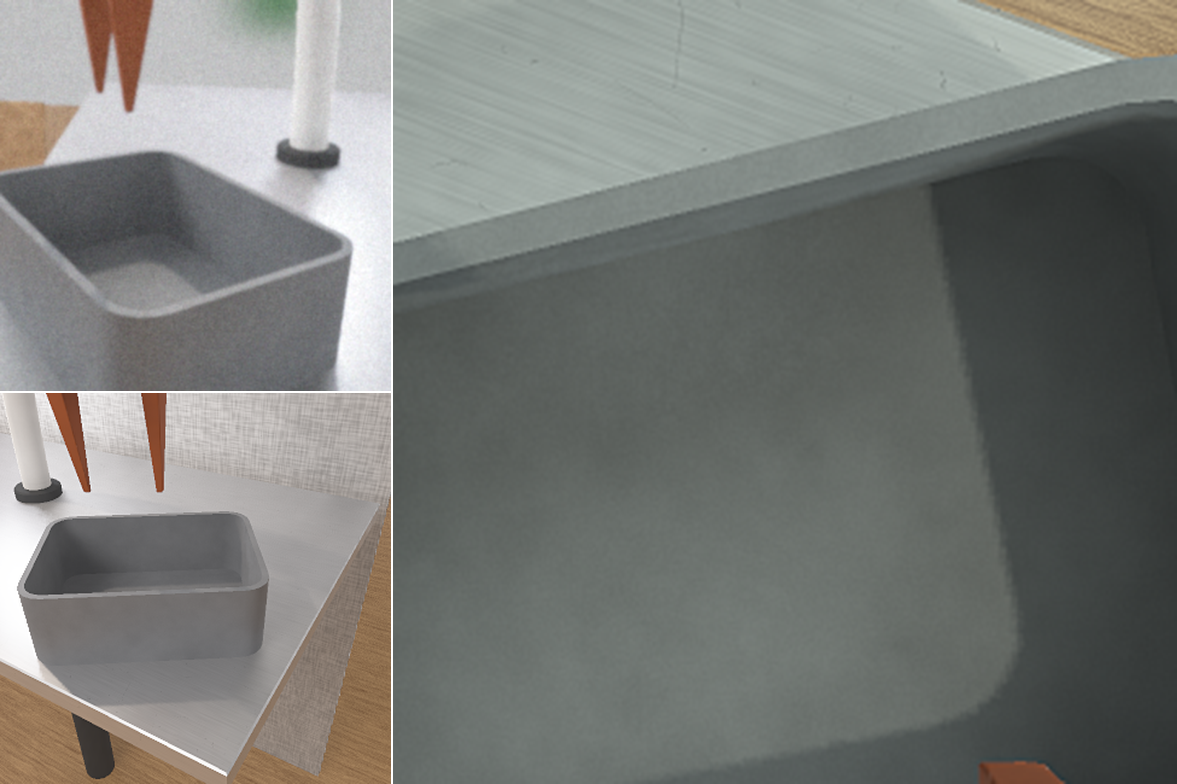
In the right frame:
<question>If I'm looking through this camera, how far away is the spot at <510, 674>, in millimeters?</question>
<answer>289</answer>
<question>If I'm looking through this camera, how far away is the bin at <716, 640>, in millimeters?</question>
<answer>285</answer>
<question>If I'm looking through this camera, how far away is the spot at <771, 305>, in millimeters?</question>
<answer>275</answer>
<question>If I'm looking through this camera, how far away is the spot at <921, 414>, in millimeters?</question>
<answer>276</answer>
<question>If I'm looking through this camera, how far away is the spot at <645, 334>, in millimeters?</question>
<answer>278</answer>
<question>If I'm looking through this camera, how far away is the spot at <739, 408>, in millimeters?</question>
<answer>278</answer>
